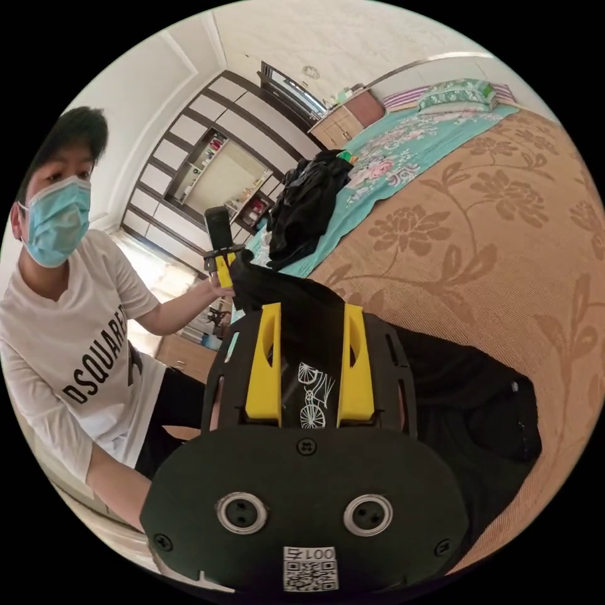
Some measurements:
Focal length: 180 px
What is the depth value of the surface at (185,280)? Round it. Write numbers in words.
ten feet
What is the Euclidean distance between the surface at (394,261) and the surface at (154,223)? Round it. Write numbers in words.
thirteen feet
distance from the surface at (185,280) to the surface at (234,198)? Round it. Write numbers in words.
six feet
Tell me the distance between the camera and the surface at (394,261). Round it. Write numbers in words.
one foot
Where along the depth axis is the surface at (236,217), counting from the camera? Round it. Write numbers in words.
ten feet
